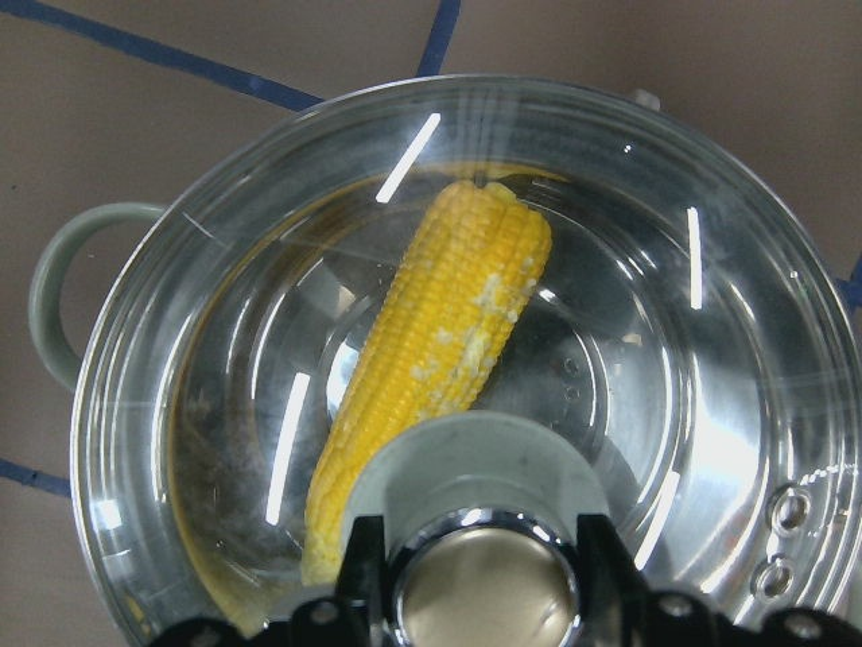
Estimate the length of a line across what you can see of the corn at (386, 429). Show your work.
True span ≈ 17.1 cm
Edge pixels: (307, 582), (510, 191)
Span in the image = sqrt((510 - 307)^2 + (582 - 191)^2) = 441 px
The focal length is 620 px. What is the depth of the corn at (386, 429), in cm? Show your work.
Distance from the camera = focal length * true span / span in the image = 620 * 17.1 / 441 = 24.0 cm
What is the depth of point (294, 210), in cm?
20.2
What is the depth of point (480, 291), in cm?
22.6
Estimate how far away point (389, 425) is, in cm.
23.7
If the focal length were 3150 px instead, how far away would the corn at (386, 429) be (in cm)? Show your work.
Distance from the camera = focal length * true span / span in the image = 3150 * 17.1 / 441 = 122.1 cm
